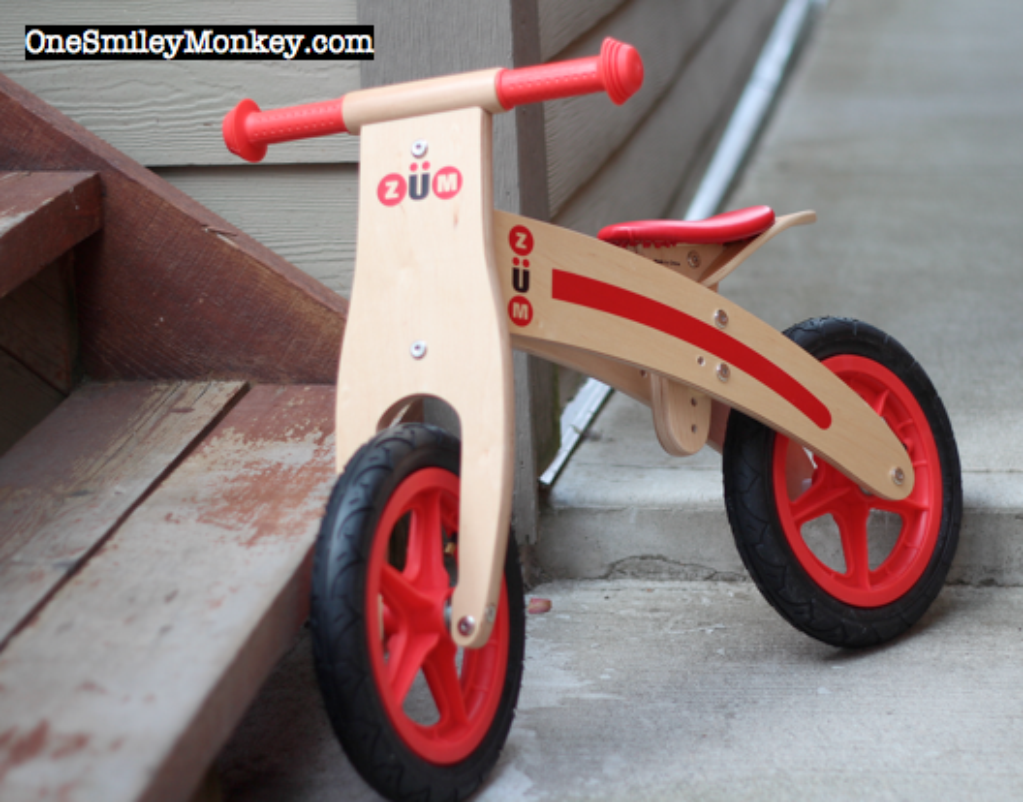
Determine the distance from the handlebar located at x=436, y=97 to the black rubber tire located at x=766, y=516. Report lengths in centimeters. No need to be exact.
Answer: 51 centimeters
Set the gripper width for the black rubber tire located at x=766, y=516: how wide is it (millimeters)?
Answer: 298 millimeters
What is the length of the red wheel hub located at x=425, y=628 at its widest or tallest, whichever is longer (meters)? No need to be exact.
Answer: 0.23 meters
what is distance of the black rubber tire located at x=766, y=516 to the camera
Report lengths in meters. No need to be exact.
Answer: 1.45 meters
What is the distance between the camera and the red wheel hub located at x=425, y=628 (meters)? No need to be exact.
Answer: 1.24 meters
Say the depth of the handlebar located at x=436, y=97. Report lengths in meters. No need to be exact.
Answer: 1.21 meters
